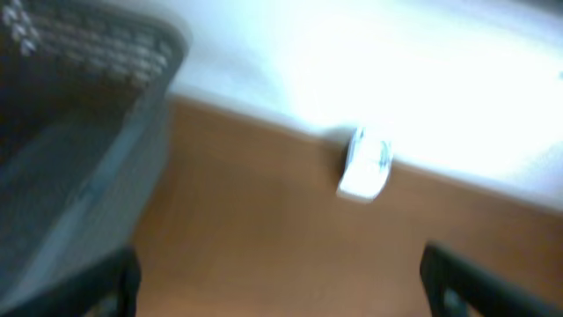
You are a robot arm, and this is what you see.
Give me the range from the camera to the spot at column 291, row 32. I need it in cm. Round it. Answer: About 53 centimetres.
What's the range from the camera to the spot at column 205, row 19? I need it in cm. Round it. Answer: About 54 centimetres.
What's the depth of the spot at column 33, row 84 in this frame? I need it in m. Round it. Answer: About 0.46 metres.
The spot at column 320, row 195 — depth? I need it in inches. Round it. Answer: About 25 inches.
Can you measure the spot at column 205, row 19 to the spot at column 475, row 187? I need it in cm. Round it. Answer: About 77 centimetres.
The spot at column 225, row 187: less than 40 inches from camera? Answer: Yes.
